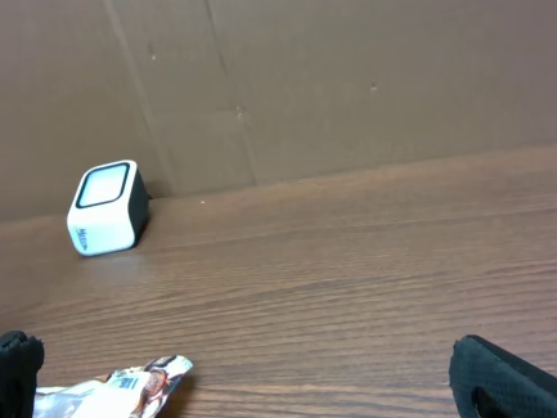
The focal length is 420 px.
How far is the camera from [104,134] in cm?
66.4

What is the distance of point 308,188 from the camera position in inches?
23.76

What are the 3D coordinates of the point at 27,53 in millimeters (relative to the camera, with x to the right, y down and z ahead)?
(-388, -241, 615)

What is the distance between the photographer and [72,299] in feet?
1.57

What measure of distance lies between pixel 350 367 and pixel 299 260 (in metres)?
0.15

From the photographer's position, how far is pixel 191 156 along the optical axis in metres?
0.66

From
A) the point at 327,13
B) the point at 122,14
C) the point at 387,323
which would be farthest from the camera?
the point at 122,14

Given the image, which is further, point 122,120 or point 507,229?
point 122,120

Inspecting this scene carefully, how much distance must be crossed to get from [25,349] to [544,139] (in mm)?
640

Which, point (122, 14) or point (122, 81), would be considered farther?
point (122, 81)

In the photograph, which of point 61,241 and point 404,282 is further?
point 61,241

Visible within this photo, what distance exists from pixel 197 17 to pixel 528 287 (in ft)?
1.61

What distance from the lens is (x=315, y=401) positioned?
0.29 metres

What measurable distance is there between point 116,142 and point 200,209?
191 millimetres

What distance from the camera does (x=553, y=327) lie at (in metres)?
0.31

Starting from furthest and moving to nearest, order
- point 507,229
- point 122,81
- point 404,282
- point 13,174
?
point 13,174
point 122,81
point 507,229
point 404,282

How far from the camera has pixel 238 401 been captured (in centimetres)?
30.7

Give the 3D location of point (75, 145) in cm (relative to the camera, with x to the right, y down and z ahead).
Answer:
(-34.5, -10.7, 68.5)

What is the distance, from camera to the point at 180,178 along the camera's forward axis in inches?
26.85

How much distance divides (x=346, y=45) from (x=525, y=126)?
0.846 ft

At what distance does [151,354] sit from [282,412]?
140mm

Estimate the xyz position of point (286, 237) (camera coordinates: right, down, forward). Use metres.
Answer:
(0.009, 0.033, 0.499)

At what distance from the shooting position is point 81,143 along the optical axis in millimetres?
680
